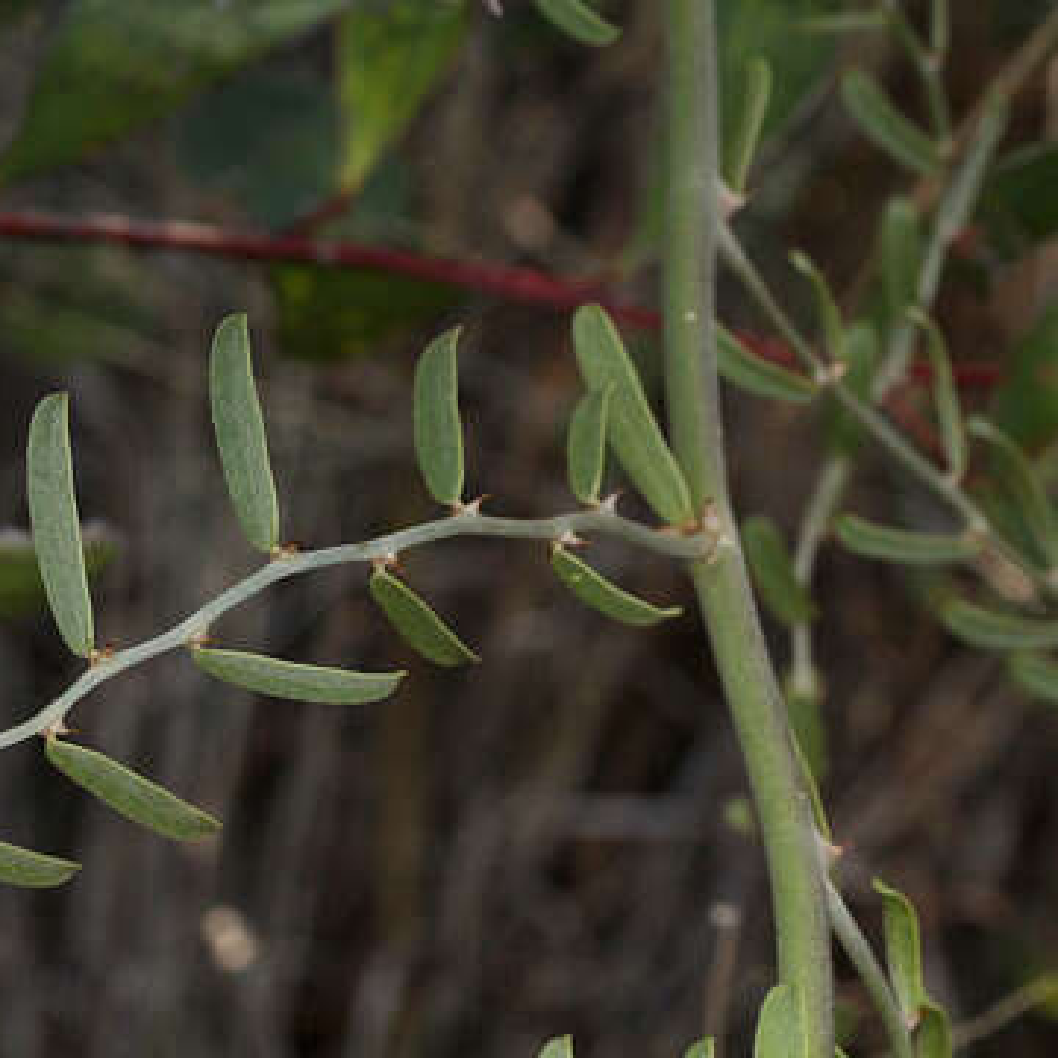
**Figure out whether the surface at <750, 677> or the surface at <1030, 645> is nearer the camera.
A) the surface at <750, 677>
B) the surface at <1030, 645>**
A

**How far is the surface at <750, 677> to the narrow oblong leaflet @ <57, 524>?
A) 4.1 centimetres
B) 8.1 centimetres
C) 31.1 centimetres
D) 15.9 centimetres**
A

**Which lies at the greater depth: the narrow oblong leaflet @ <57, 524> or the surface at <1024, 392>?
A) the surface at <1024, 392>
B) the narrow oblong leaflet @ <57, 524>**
A

